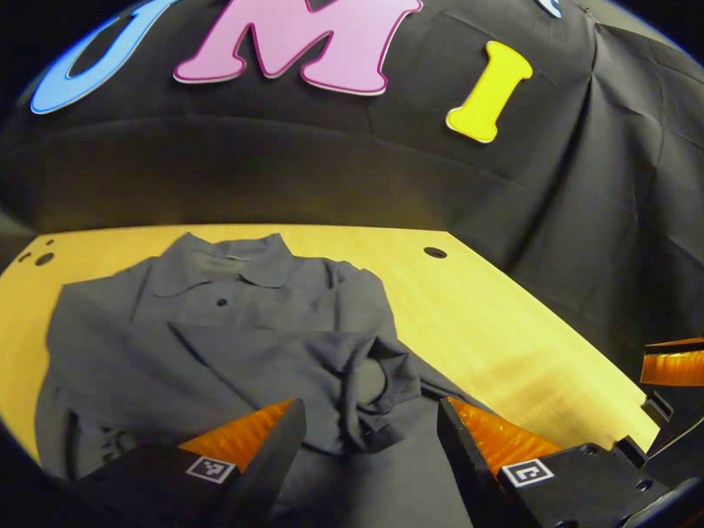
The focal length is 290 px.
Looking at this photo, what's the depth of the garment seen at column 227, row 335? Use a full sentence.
The garment seen at column 227, row 335 appears at a camera distance of 26.1 cm.
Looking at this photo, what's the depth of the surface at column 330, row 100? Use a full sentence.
The surface at column 330, row 100 appears at a camera distance of 40.1 cm.
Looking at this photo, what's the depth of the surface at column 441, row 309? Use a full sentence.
The surface at column 441, row 309 appears at a camera distance of 40.4 cm.
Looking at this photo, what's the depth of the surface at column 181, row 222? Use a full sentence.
The surface at column 181, row 222 appears at a camera distance of 50.1 cm.
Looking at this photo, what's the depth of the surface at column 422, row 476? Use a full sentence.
The surface at column 422, row 476 appears at a camera distance of 15.3 cm.
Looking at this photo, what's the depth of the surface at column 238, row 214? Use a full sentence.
The surface at column 238, row 214 appears at a camera distance of 52.9 cm.
